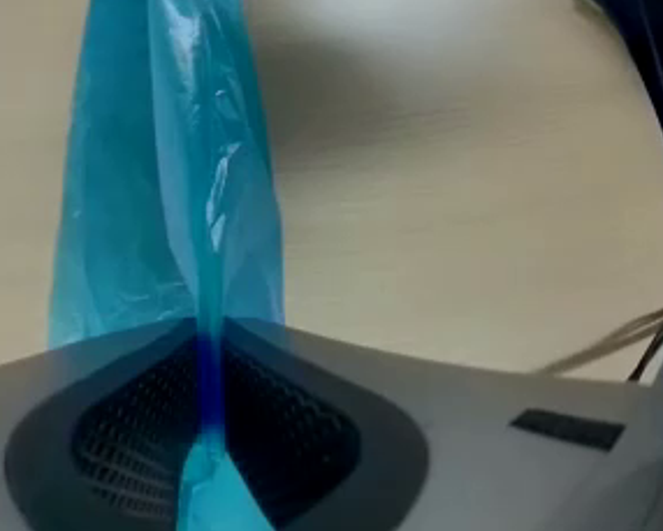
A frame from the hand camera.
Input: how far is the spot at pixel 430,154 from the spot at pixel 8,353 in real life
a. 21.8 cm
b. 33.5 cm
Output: b
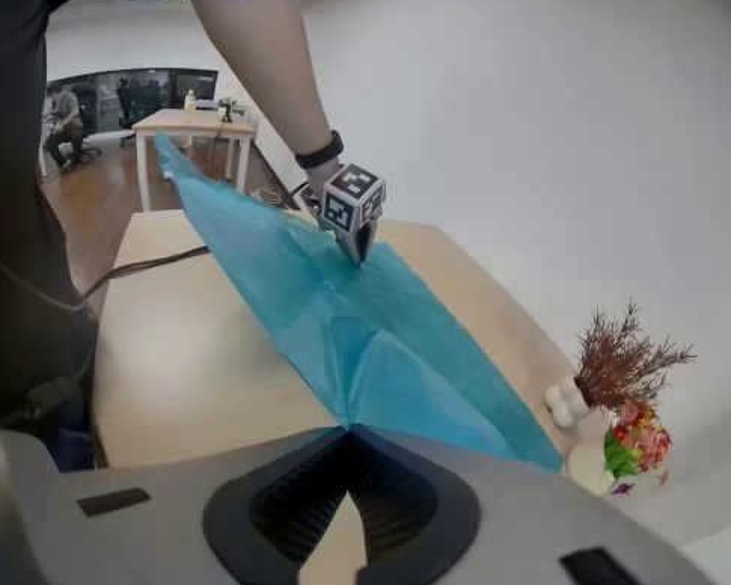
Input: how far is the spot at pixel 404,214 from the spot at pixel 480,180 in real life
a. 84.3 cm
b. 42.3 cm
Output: b
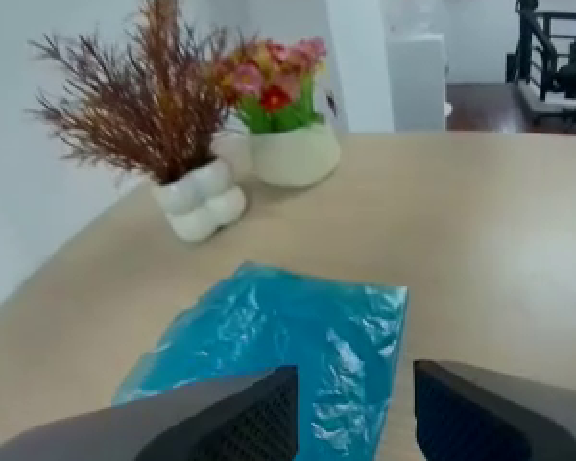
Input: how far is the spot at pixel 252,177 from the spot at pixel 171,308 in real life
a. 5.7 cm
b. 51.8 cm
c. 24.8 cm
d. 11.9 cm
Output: c
